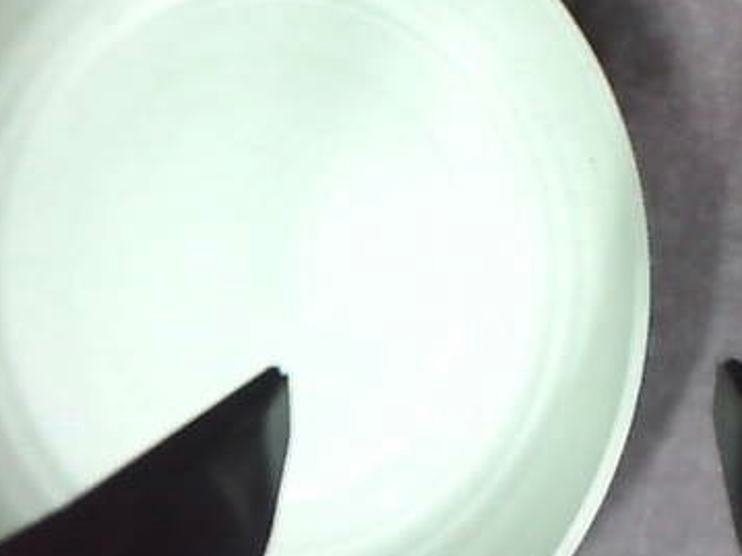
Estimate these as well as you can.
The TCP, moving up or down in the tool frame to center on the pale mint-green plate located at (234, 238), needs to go 1.1 inches down.
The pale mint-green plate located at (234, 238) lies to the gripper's left.
